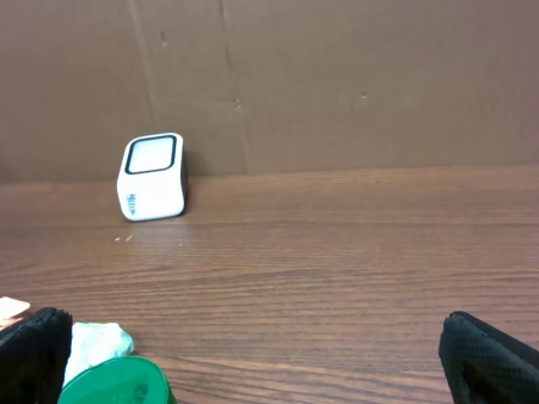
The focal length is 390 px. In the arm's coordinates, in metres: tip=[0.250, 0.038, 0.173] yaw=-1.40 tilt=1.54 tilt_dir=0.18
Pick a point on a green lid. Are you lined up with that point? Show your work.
Green lid: at (126, 380)
Where the gripper would land if lowered vertically: below the picture
Gap right in the picture ≈ -0.085 m
Gap up in the picture ≈ 0.072 m
Picture right, in the arm's axes = (cos(yaw), sin(yaw)) = (cos(-1.40), sin(-1.40)) = (0.170, -0.985)
Picture up, in the arm's axes = (-sin(yaw), cos(yaw)) = (0.985, 0.170)
Move = gap right × picture right + gap up × picture up = -0.085 × (0.170, -0.985) + 0.072 × (0.985, 0.170) = (0.056, 0.096) m
Target = tip + move = (0.250, 0.038) + (0.056, 0.096) = (0.306, 0.134) m
Distance to move = √(0.056² + 0.096²) = 0.111 m
Lined up (within 0.02 m)? 0.111 ≥ 0.02, so no
